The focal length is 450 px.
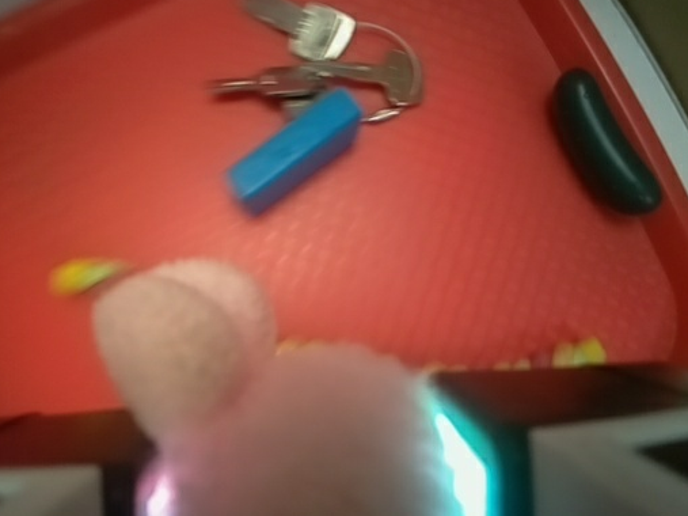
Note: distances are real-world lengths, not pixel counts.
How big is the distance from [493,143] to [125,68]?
0.575 ft

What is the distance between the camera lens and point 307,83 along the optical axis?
0.667 ft

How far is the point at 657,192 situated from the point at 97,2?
26.5 centimetres

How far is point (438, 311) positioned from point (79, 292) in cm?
16.0

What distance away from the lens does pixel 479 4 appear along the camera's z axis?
22.1 cm

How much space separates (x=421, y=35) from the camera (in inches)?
8.54

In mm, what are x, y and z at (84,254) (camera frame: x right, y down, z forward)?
(-115, -2, 191)

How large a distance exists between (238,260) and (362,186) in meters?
0.065

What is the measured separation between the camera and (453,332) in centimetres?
20.2

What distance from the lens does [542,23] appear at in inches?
8.59

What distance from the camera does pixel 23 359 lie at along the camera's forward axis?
18.3cm

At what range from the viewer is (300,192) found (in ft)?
0.666

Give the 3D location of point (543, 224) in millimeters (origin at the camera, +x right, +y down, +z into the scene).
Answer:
(93, -16, 212)

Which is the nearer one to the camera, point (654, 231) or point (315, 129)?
point (315, 129)

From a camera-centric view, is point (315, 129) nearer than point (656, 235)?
Yes

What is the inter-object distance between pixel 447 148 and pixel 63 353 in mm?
197

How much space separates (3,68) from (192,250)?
12.8 centimetres

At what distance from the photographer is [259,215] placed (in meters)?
0.199

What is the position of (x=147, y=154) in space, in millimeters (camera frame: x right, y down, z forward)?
(-89, -48, 199)

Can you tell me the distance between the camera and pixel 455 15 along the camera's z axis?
0.220m
